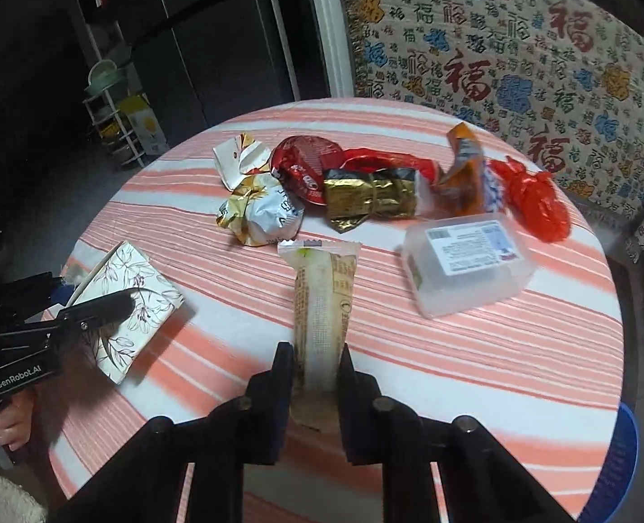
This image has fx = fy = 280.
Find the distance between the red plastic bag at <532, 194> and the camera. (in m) 0.196
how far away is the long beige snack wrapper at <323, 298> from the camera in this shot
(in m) 0.115
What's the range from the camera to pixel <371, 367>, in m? 0.157
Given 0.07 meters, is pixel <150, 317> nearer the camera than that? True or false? False
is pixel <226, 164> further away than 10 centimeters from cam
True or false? True
